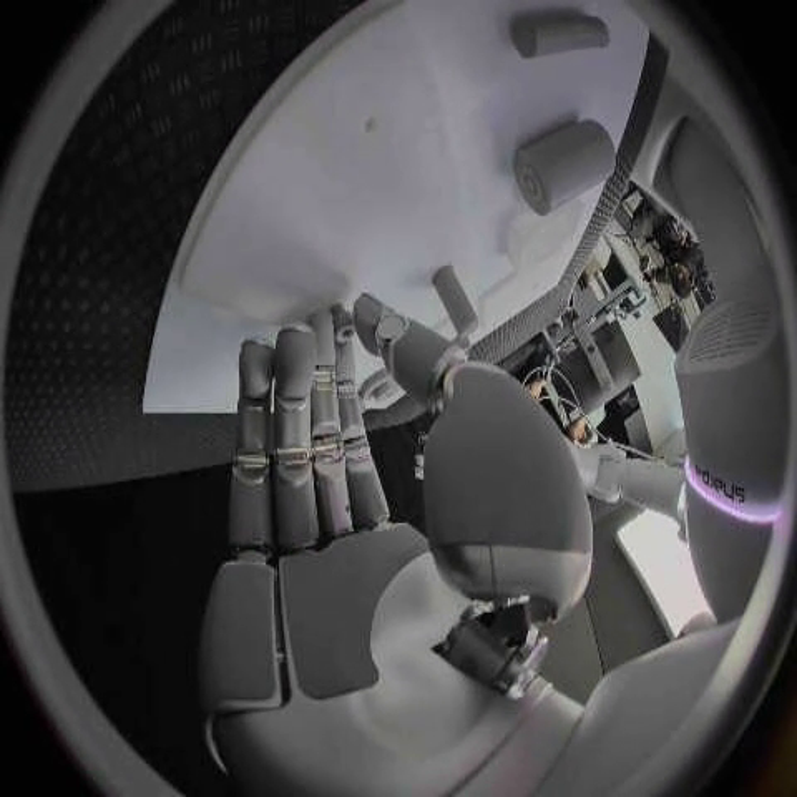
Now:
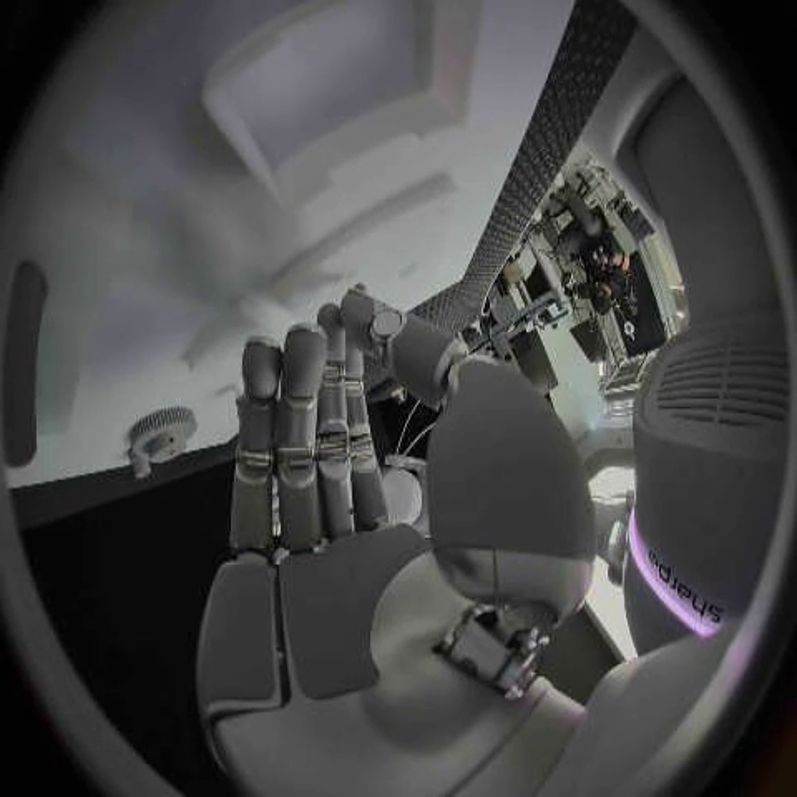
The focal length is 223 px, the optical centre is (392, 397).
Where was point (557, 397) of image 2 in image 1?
[638, 388]
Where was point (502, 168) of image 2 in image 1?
[580, 228]
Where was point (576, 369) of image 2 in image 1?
[660, 358]
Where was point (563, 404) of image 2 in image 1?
[646, 395]
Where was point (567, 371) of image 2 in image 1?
[649, 360]
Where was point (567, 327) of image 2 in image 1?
[649, 316]
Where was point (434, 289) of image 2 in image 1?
[539, 294]
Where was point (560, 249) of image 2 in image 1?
[634, 233]
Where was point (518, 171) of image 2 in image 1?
[588, 224]
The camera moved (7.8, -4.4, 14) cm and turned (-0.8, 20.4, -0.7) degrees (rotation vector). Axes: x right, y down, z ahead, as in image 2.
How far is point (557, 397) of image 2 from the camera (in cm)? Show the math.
In image 1: (638, 388)
Lens distortion: too large to triangulate
Depth ≈ 245.9 cm
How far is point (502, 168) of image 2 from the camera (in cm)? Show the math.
In image 1: (580, 228)
Lens distortion: too large to triangulate
Depth ≈ 10.3 cm
